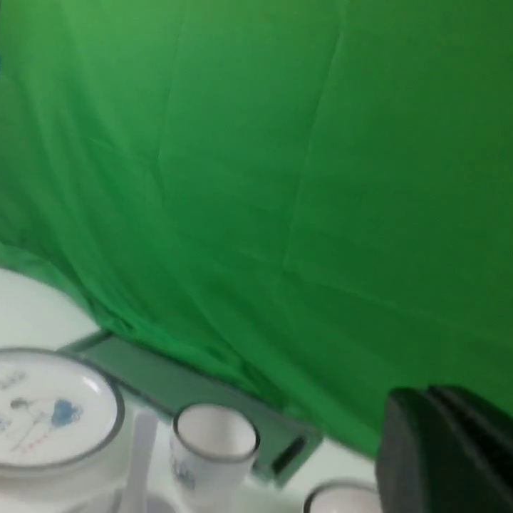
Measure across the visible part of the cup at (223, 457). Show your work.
Physical span: about 7.2 cm
Opposite edges: (171, 457), (256, 457)
Span in the image = 256 - 171 = 85 px
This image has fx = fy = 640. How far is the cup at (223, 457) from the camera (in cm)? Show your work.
Distance from the camera = focal length * physical span / span in the image = 640 * 7.2 / 85 = 54.2 cm
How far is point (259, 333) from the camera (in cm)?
73.6
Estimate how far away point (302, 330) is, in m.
0.705
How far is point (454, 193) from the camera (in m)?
0.589
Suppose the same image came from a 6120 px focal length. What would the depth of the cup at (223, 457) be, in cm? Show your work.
Distance from the camera = focal length * physical span / span in the image = 6120 * 7.2 / 85 = 518.4 cm
